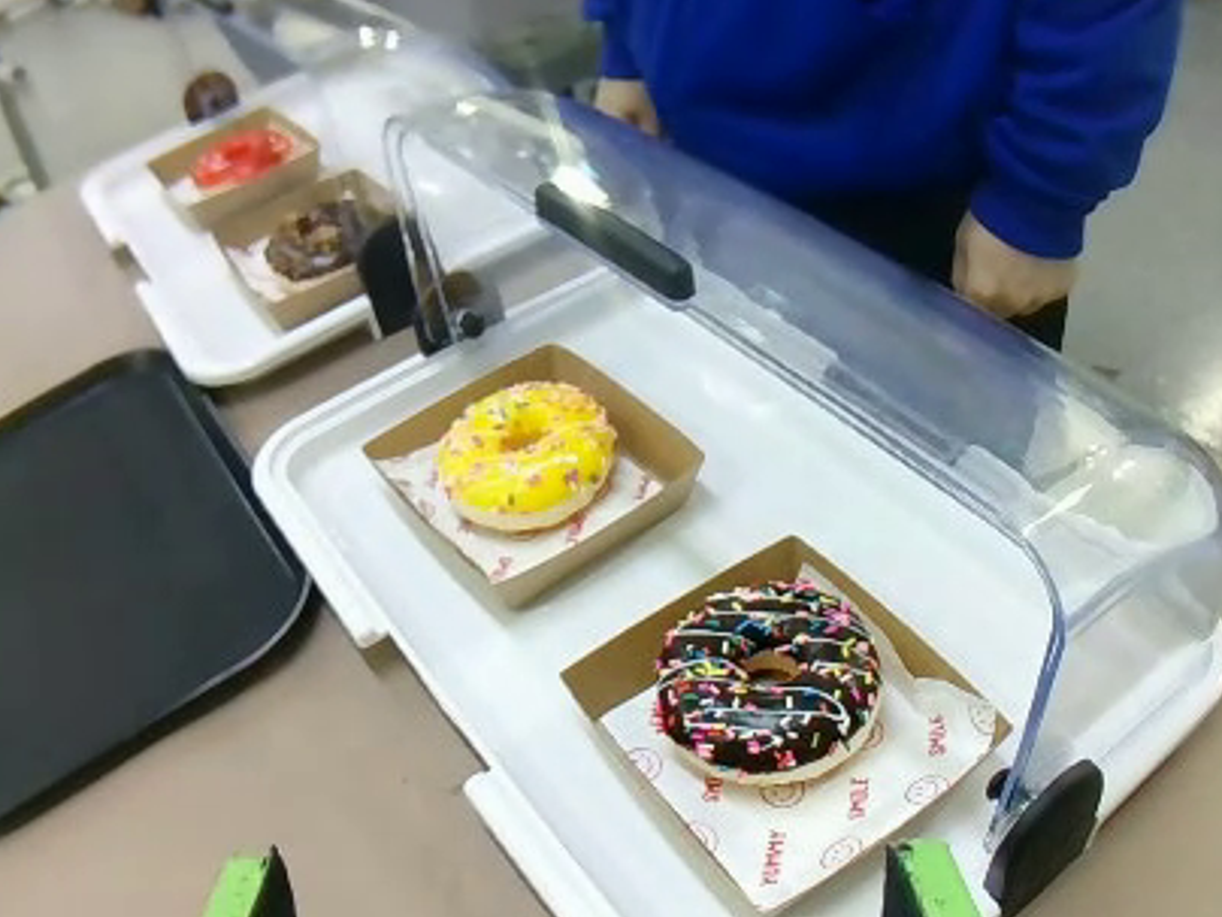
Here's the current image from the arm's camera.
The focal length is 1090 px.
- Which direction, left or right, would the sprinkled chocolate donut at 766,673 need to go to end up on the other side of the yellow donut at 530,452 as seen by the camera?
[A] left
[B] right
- A
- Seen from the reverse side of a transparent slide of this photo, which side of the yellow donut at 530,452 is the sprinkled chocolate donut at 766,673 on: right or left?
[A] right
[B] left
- B
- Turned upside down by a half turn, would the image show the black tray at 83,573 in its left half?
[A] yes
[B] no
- B
